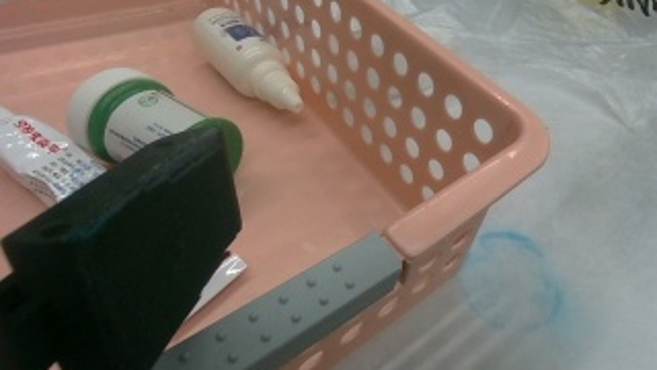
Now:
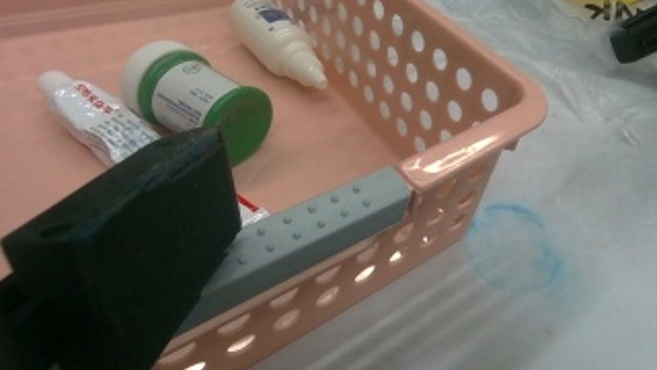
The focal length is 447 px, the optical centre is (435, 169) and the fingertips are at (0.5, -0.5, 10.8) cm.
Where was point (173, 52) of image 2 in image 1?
[128, 81]
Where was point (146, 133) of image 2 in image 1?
[98, 174]
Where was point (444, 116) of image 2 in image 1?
[432, 145]
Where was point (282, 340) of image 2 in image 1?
out of view
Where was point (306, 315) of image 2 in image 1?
out of view
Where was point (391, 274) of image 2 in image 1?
[380, 324]
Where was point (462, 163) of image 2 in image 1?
[457, 222]
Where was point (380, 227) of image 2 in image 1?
[366, 305]
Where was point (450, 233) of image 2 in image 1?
[443, 273]
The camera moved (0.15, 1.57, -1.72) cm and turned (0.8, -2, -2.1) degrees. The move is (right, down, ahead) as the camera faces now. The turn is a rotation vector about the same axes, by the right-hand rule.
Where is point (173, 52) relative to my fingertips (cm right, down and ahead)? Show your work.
In image 1: (128, 81)
Lens distortion: small
With the camera's turn undone = (128, 81) rotated by (-0.8, 2, 2.1) degrees = (154, 79)
Shift in y = 79 − 52 = 27 px
Pixels from centre = 79 − 169 = -90 px
Depth = (focal length × move down − pixels from centre × move ahead) ÷ shift = (447 × 1.57 − (-90) × (-1.72)) ÷ 27 = (701.79 − 154.8) ÷ 27 = 546.99 ÷ 27 = 20.3 cm
Right of the camera = (x − centre x) × depth ÷ focal length = (173 − 435) × 20.3 ÷ 447 = -11.9 cm
Down from the camera = (y − centre y) × depth ÷ focal length = (52 − 169) × 20.3 ÷ 447 = -5.3 cm
Offset = (right, down, depth) − fingertips = (-11.9, -5.3, 20.3) − (0.5, -0.5, 10.8) = (-12.4, -4.8, 9.5) cm
Would the fingertips close on that exact spot? no
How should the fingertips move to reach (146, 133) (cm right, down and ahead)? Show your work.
In image 1: (98, 174)
Lens distortion: small
With the camera's turn undone = (98, 174) rotated by (-0.8, 2, 2.1) degrees = (122, 168)
Shift in y = 168 − 133 = 35 px
Pixels from centre = 168 − 169 = -1 px
Depth = (focal length × move down − pixels from centre × move ahead) ÷ shift = (447 × 1.57 − (-1) × (-1.72)) ÷ 35 = (701.79 − 1.72) ÷ 35 = 700.07 ÷ 35 = 20.0 cm
Right of the camera ≈ -13.1 cm
Down from the camera ≈ -1.6 cm
Offset = (right, down, depth) − fingertips = (-13.1, -1.6, 20.0) − (0.5, -0.5, 10.8) = (-13.6, -1.1, 9.2) cm
Would the fingertips close on that exact spot? no
